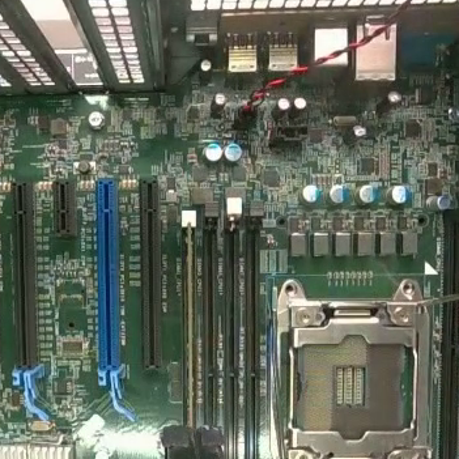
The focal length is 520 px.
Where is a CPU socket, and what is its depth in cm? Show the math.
Location: (351, 373)
Endpoints: (271, 383), (428, 383)
Apparent size = 428 - 271 = 157 px
Real size: about 7.6 cm
Distance = focal length * real size / apparent size = 520 * 7.6 / 157 = 25.2 cm
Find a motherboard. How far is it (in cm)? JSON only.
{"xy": [194, 256], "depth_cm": 24.8}
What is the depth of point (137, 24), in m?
0.171
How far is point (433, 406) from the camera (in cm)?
24.8
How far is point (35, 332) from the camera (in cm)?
25.3
